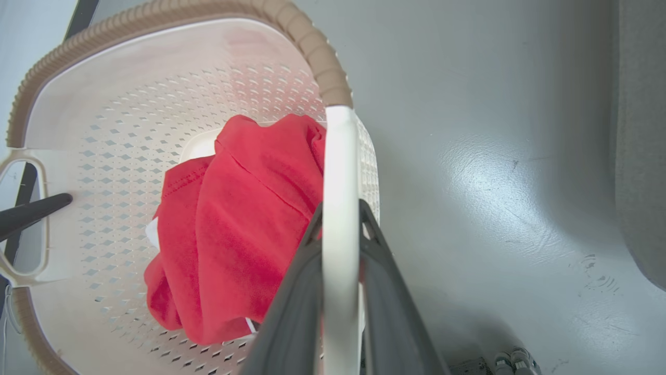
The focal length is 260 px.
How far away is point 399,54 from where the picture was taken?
1.219ft

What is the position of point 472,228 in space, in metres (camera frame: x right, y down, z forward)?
(0.191, 0.058, 0.347)

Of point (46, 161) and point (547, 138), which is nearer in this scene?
point (46, 161)

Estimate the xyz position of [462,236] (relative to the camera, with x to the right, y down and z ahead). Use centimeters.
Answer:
(18.0, 6.9, 35.2)

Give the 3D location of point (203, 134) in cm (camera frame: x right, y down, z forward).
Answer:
(-13.6, -5.4, 26.8)

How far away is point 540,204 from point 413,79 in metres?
0.234

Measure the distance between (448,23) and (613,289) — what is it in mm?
395

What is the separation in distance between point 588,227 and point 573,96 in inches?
6.27

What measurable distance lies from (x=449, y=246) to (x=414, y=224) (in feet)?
0.181

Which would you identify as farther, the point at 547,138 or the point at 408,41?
the point at 408,41

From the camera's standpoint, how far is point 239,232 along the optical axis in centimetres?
16.7

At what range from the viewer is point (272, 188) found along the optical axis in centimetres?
16.1

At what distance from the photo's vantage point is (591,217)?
295 mm

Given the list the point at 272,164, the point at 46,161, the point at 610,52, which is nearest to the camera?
the point at 272,164

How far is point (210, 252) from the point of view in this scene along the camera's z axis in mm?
164

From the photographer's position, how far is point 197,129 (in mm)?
262

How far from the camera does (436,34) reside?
0.352 m

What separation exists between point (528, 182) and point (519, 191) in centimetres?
1.6

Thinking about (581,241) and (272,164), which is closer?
(272,164)

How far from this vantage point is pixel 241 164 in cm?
16.7

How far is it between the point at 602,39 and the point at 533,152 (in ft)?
0.490

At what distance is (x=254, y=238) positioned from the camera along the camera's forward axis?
0.543 ft

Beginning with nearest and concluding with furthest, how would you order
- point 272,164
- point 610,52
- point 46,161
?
point 272,164
point 46,161
point 610,52
